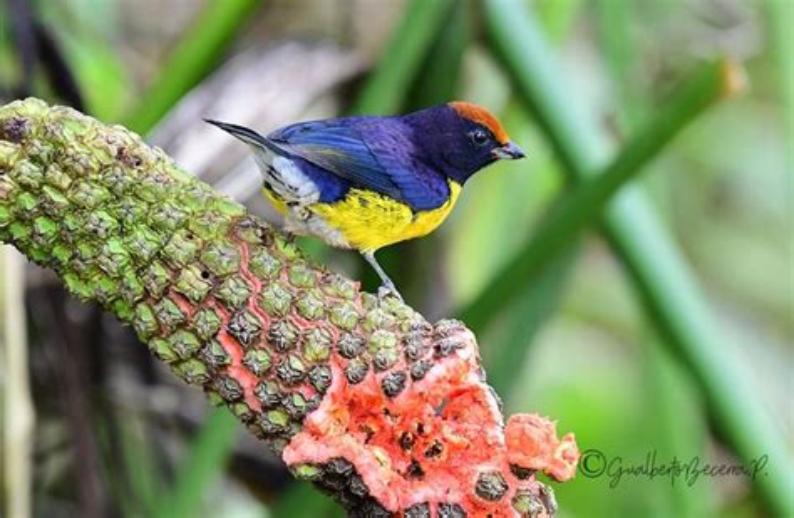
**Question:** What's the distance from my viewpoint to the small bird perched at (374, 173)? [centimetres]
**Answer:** Approximately 63.7 centimetres.

